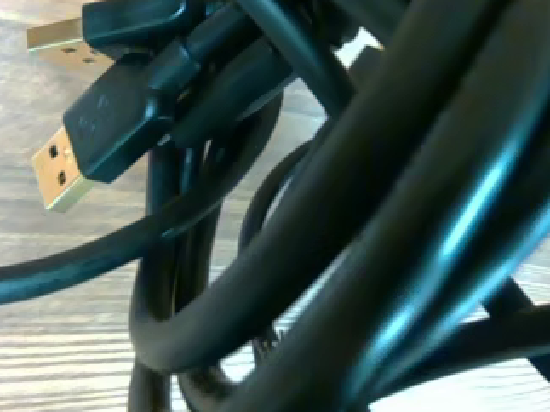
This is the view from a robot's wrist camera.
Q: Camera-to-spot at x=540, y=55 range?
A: 6.0 centimetres.
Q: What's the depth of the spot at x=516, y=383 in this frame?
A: 41.9 centimetres.
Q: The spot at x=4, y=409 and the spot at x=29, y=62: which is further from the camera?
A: The spot at x=4, y=409.
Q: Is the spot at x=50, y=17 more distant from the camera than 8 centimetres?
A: Yep.
